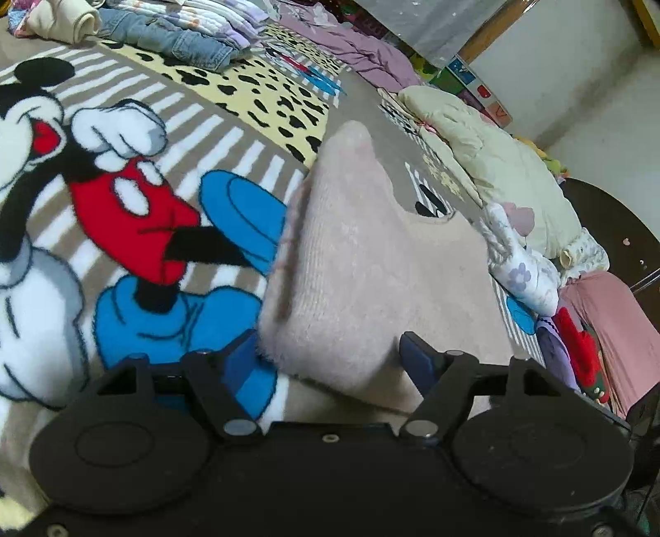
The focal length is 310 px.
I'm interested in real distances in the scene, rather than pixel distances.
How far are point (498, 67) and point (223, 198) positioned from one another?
182.3 cm

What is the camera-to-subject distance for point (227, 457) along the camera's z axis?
0.167ft

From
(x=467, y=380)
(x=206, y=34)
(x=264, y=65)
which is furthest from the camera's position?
(x=264, y=65)

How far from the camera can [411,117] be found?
0.966 metres

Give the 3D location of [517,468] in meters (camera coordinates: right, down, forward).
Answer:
(0.036, 0.040, 0.042)

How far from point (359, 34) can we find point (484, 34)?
0.737 metres

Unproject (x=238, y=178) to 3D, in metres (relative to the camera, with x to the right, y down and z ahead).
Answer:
(-0.070, -0.065, 0.215)

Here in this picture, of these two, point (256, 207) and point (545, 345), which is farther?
point (545, 345)

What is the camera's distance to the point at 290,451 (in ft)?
0.177

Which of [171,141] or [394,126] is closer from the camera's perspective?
[171,141]

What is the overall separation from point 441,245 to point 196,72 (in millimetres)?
328

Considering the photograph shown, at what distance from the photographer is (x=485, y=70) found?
129.8 centimetres

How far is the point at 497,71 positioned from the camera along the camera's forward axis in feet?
4.228

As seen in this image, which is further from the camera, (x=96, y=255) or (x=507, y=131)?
(x=507, y=131)

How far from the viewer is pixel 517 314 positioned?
1.582ft

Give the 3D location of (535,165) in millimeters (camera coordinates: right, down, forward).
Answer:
(710, -354, 862)

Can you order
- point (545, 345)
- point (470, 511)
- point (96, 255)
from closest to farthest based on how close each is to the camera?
point (470, 511) < point (96, 255) < point (545, 345)

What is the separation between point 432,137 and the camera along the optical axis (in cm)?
90.3

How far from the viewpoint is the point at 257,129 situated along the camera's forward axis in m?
0.274

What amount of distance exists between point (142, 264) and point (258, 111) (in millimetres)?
238

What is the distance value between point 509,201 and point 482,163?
0.143 meters

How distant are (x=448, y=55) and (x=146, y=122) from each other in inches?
64.04

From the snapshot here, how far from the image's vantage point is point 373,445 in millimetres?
56
